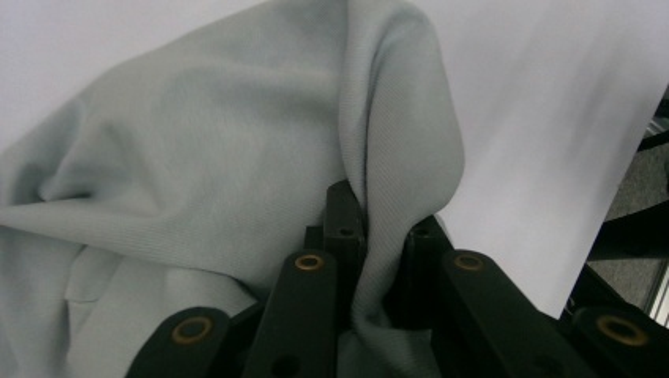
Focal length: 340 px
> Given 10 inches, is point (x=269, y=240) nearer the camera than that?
yes
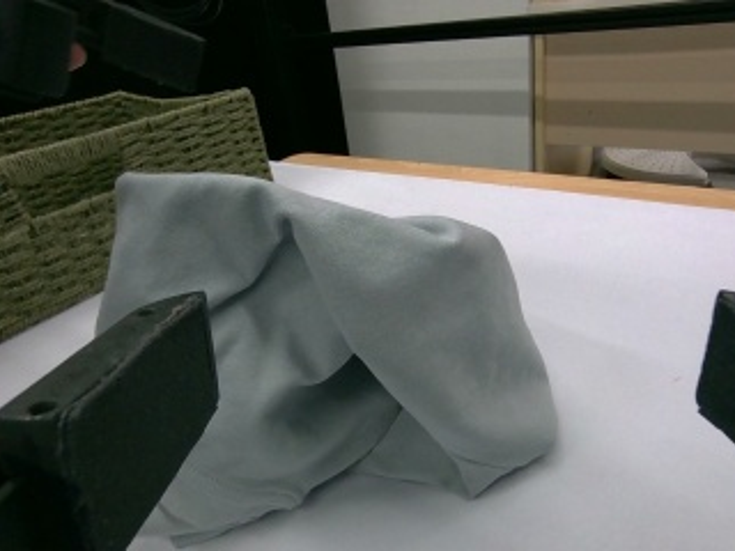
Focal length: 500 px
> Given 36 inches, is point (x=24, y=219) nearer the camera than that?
yes
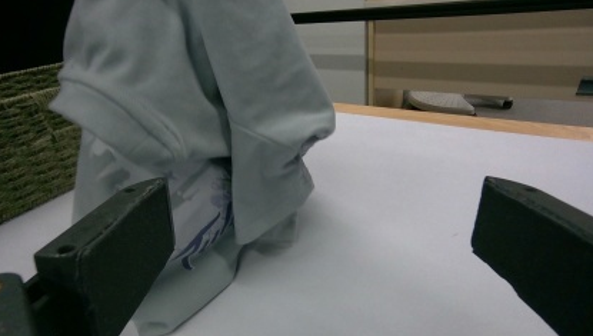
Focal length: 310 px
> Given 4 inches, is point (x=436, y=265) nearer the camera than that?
no
